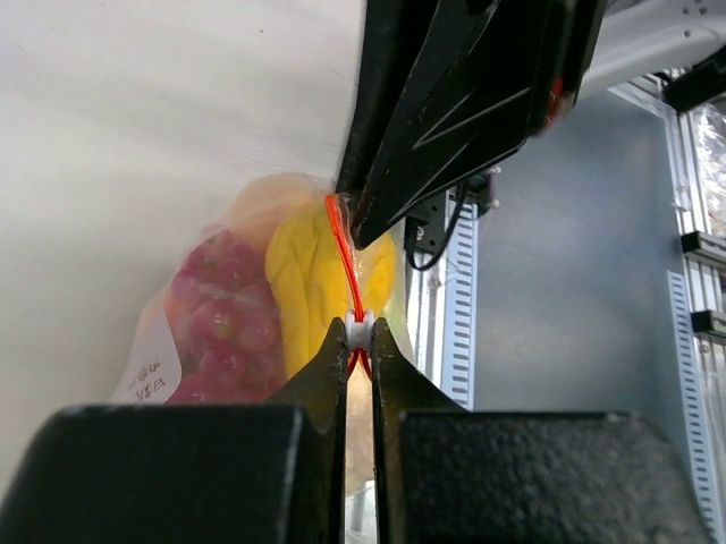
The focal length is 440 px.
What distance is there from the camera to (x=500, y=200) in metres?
0.536

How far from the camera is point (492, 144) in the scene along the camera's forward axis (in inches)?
6.24

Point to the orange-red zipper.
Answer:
(345, 255)

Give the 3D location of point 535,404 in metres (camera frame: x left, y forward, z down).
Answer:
(-0.188, 0.476, 0.145)

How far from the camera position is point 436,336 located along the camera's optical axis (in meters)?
0.447

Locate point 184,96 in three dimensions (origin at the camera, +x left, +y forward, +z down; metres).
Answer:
(0.166, 0.404, -0.161)

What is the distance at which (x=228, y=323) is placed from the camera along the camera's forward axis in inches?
7.25

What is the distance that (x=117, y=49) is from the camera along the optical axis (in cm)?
39.0

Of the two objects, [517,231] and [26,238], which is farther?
[517,231]

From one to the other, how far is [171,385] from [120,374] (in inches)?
7.85

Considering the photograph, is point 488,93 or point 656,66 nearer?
point 488,93

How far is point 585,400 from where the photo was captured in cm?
50.7

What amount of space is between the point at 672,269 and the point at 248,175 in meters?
0.621

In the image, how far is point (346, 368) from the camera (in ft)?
0.329

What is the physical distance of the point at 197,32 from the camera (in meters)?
0.428

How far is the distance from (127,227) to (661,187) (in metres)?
0.756

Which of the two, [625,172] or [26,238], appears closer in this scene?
[26,238]

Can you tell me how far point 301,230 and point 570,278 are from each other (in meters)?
0.455
